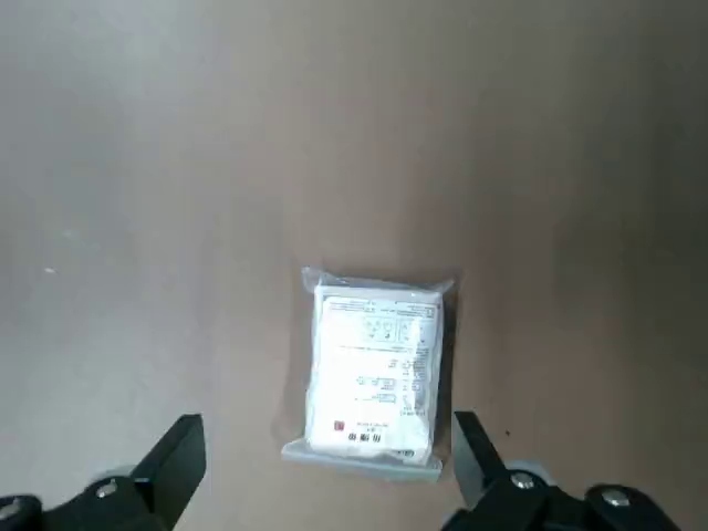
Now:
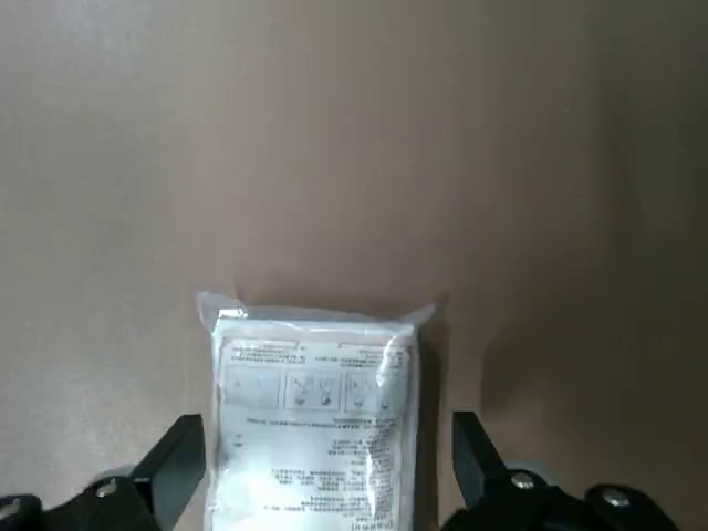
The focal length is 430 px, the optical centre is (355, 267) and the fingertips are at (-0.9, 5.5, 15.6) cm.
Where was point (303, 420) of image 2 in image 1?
[373, 346]
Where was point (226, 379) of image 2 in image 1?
[325, 322]
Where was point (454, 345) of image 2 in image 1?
[465, 306]
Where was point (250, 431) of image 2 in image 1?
[341, 354]
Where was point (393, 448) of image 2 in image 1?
[426, 367]
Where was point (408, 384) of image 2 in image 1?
[437, 327]
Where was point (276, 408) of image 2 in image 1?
[356, 339]
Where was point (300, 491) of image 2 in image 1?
[370, 390]
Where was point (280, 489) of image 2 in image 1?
[359, 388]
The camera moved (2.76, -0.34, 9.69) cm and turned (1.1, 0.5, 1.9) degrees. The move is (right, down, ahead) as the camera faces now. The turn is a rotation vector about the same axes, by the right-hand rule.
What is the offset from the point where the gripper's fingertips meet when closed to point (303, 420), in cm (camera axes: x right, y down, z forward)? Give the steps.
Match in image 1: (373, 346)
Lens distortion: small
With the camera's turn undone = (373, 346) rotated by (-1.1, -0.5, -1.9) degrees = (372, 354)
Shift in x = 372 - 303 = 69 px
Pixels from centre = 372 - 355 = 17 px
Depth = (focal length * move right - pixels from centre * move ahead) / shift = (430 * 2.76 - 17 * 9.69) / 69 = (1186.8 - 164.73) / 69 = 1022.07 / 69 = 14.8 cm
Right of the camera = (x - centre x) * depth / focal length = (303 - 355) * 14.8 / 430 = -1.8 cm
Down from the camera = (y - centre y) * depth / focal length = (420 - 267) * 14.8 / 430 = 5.3 cm
Offset = (right, down, depth) - fingertips = (-1.8, 5.3, 14.8) - (-0.9, 5.5, 15.6) = (-0.9, -0.2, -0.8) cm
Between the fingers? yes
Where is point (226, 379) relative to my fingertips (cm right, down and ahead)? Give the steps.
Match in image 1: (325, 322)
Lens distortion: small
With the camera's turn undone = (325, 322) rotated by (-1.1, -0.5, -1.9) degrees = (323, 331)
Shift in x = 323 - 226 = 97 px
Pixels from centre = 323 - 355 = -32 px
Depth = (focal length * move right - pixels from centre * move ahead) / shift = (430 * 2.76 - (-32) * 9.69) / 97 = (1186.8 - (-310.08)) / 97 = 1496.88 / 97 = 15.4 cm
Right of the camera = (x - centre x) * depth / focal length = (226 - 355) * 15.4 / 430 = -4.6 cm
Down from the camera = (y - centre y) * depth / focal length = (379 - 267) * 15.4 / 430 = 4.0 cm
Offset = (right, down, depth) - fingertips = (-4.6, 4.0, 15.4) - (-0.9, 5.5, 15.6) = (-3.7, -1.5, -0.2) cm
Between the fingers? maybe
